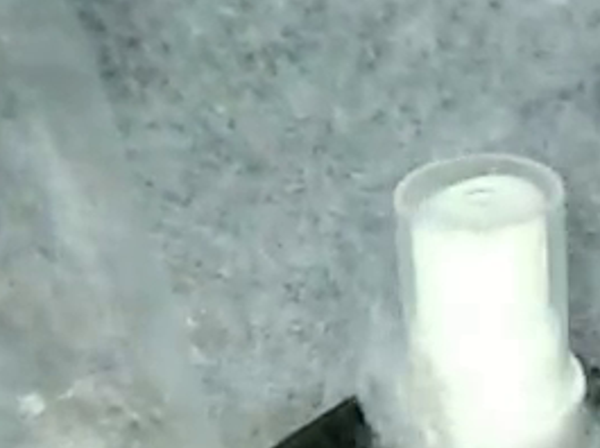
<question>Estimate depth: the point at 386,378.
Options: 660mm | 130mm | 224mm | 384mm</question>
<answer>130mm</answer>
<question>What's nearer the camera in this picture, the point at 166,263 or the point at 458,107?
Options: the point at 166,263 | the point at 458,107</question>
<answer>the point at 458,107</answer>
<question>how far is the point at 166,263 from the point at 458,107 in real life
Options: 45mm | 87mm</question>
<answer>45mm</answer>
